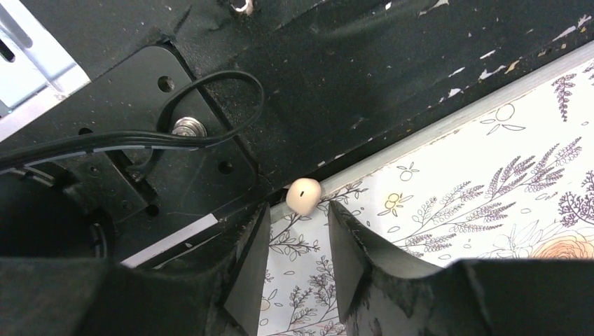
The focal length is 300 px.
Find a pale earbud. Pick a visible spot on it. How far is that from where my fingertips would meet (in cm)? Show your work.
Where the fingertips would meet: pixel (298, 208), depth: about 14.9 cm
Pale earbud: pixel (304, 194), depth: about 14.1 cm
Ahead = object depth - fingertip depth = 14.1 - 14.9 = -0.8 cm
Right of the fingertips: about 0.3 cm
Down from the fingertips: about -0.8 cm
Total distance = sqrt(ahead^2 + right^2 + down^2) = sqrt((-0.8)^2 + 0.3^2 + (-0.8)^2) = 1.2 cm
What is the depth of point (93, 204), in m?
0.13
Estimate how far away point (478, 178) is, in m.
0.15
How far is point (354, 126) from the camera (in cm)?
13.5
